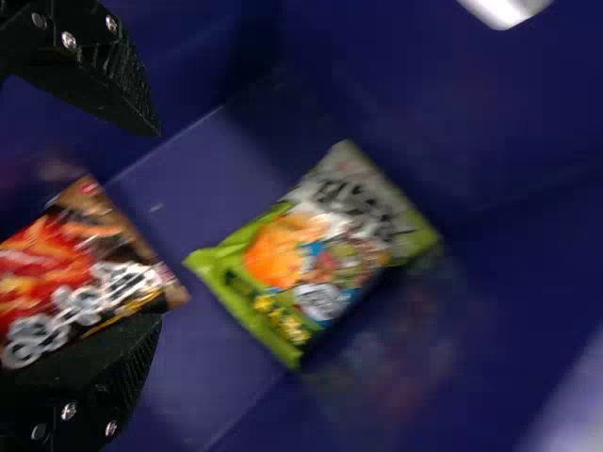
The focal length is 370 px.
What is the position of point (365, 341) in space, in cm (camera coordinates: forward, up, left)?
(32.7, -10.4, -5.2)

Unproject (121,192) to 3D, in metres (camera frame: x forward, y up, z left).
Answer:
(0.431, 0.037, 0.215)

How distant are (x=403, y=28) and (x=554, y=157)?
0.541 ft

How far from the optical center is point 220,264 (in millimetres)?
399

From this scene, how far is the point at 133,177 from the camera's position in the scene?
438 millimetres

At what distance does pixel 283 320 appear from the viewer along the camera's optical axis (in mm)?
384

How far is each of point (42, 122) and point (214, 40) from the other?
0.585 ft

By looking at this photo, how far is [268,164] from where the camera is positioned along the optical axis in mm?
461

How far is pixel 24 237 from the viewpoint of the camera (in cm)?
35.5

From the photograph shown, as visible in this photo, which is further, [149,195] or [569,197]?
[149,195]

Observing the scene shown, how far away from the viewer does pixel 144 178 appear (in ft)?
1.441

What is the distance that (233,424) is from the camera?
388 mm

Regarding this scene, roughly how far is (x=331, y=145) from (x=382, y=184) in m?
0.085

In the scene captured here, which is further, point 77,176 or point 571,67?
point 77,176

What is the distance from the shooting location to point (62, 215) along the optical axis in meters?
0.370

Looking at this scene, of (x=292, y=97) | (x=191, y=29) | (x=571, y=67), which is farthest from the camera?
(x=292, y=97)

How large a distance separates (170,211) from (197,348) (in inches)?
6.27

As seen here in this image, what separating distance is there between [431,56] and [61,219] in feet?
1.255

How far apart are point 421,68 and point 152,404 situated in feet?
1.393

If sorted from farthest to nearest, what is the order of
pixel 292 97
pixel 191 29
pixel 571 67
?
pixel 292 97
pixel 191 29
pixel 571 67

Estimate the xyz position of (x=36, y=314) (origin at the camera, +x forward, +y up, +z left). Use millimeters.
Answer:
(344, -85, 252)

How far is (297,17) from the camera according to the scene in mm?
405
